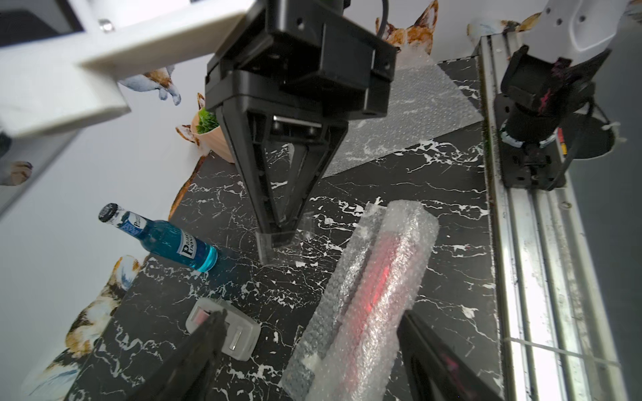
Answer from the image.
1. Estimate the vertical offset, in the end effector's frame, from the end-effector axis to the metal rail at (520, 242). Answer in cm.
For the arm to point straight at the metal rail at (520, 242), its up/down shift in the tool frame is 10.9 cm down.
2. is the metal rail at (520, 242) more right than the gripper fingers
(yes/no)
Yes
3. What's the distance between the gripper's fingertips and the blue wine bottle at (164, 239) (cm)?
The blue wine bottle at (164, 239) is 37.6 cm away.
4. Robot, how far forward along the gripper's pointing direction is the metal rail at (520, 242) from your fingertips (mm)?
Close to 190 mm.
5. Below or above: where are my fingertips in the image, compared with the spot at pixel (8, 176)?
The fingertips appear below the spot at pixel (8, 176) in the image.
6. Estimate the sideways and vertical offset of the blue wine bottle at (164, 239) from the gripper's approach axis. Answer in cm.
To line the gripper up with the blue wine bottle at (164, 239) in its own frame, it should move 25.0 cm to the left and 14.2 cm down.
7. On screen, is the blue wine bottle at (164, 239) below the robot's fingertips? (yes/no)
No.
